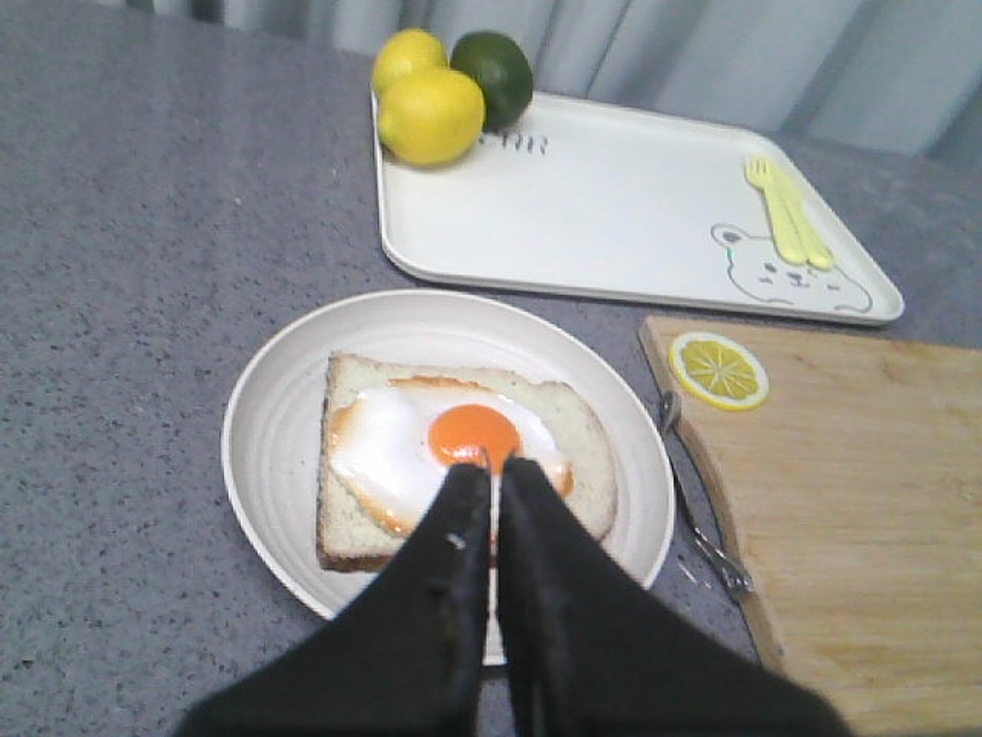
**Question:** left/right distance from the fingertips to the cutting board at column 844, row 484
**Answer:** Right: 7.3 in

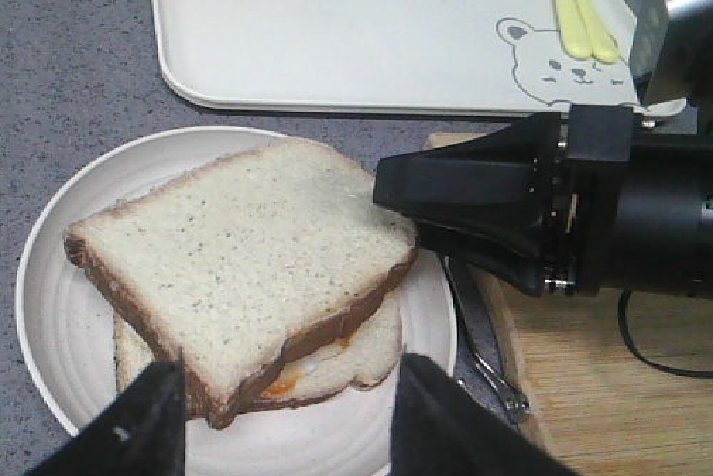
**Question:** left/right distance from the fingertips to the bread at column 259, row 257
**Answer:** Left: 0.4 in

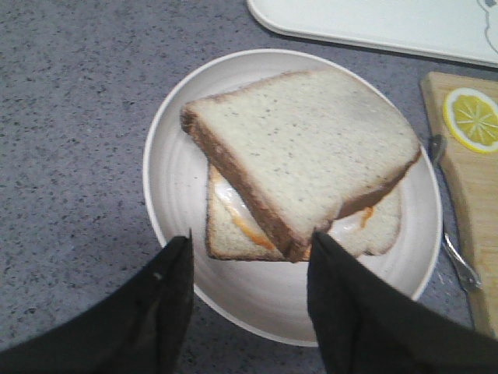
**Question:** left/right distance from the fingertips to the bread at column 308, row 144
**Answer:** Right: 1.5 in

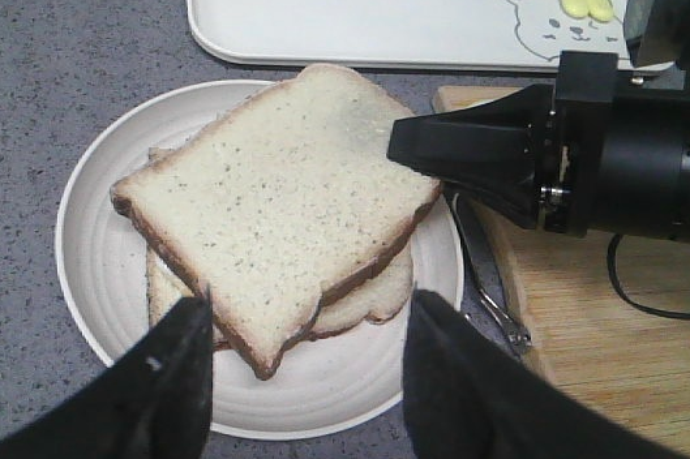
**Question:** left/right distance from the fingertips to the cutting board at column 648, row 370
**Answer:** Right: 6.9 in

